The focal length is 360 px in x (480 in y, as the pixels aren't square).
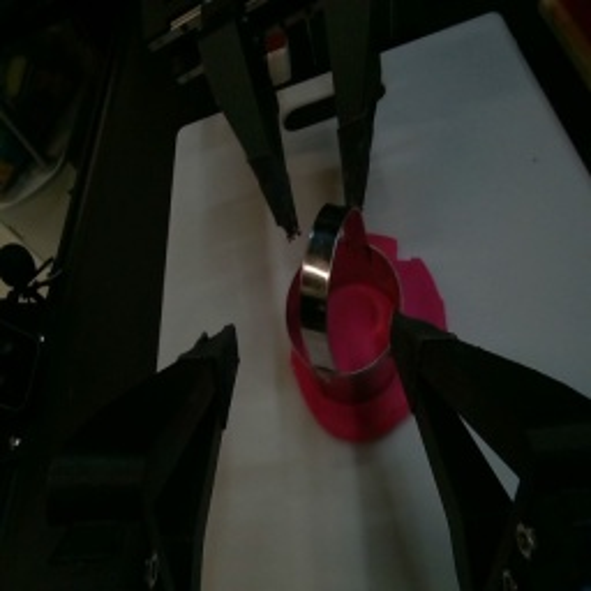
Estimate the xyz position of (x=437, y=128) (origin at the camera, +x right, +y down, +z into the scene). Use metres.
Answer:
(0.108, -0.095, 0.270)

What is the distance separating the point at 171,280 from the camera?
27.8cm

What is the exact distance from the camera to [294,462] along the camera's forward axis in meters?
0.20

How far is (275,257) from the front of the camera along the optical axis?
0.861ft

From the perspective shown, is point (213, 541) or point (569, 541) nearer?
point (569, 541)

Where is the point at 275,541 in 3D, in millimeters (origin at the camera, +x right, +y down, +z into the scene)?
(-9, 95, 186)

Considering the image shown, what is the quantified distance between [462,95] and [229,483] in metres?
0.27

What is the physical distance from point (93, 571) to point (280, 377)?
160 mm

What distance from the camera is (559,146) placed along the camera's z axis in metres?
0.23

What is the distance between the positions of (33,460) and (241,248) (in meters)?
0.18

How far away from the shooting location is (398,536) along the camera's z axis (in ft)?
0.56

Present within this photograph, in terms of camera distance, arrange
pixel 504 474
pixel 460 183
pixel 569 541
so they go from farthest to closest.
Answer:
pixel 460 183 → pixel 504 474 → pixel 569 541

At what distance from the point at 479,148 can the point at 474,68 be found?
68mm

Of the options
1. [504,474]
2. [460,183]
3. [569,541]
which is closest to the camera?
[569,541]

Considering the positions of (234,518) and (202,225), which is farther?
(202,225)

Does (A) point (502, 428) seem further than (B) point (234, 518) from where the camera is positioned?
No

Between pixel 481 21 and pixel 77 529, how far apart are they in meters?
0.37

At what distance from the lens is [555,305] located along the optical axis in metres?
0.19

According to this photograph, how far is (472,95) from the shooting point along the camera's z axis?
0.27 meters

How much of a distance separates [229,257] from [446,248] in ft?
0.50

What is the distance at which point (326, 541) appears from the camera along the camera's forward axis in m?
0.18

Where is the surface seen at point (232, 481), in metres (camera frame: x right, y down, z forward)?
(-0.035, 0.079, 0.205)

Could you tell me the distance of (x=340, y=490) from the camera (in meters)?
0.19
